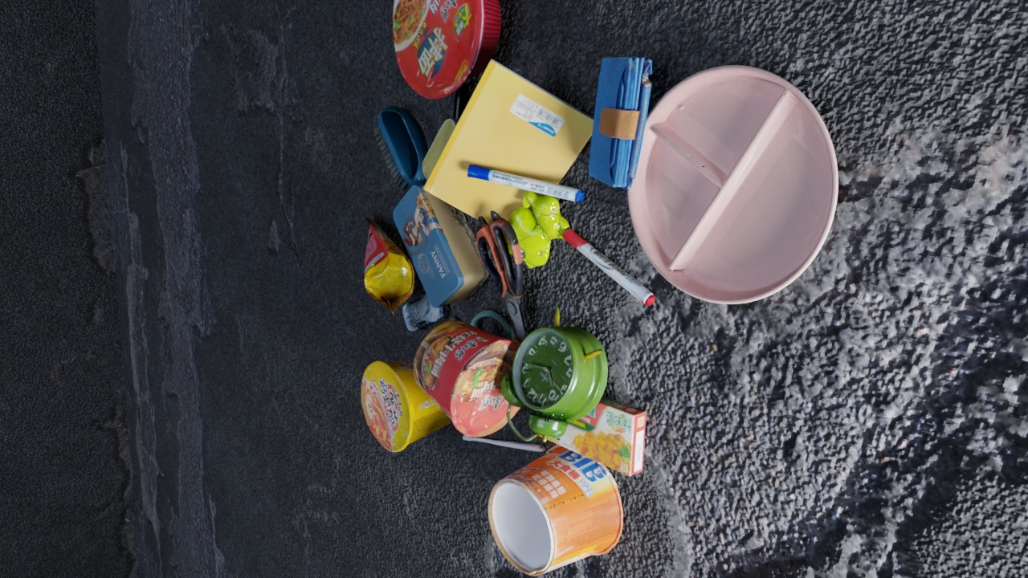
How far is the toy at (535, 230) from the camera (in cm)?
92.8
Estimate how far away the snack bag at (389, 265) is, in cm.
115.9
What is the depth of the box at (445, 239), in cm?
106.1
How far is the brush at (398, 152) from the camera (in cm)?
109.3
